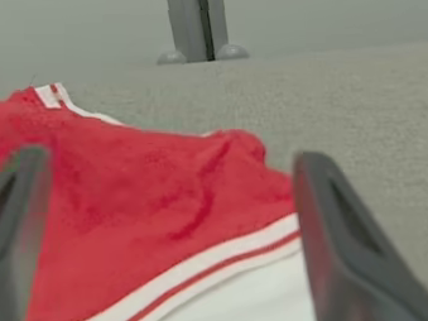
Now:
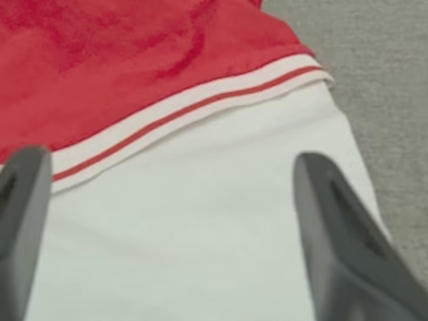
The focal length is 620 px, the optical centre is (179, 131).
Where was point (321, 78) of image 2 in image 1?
hidden
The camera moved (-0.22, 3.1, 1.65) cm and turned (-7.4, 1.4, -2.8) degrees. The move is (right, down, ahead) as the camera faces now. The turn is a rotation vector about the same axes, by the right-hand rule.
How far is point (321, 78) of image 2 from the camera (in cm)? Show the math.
In image 1: hidden, so can't triangulate
Estimated depth ~ 22.6 cm
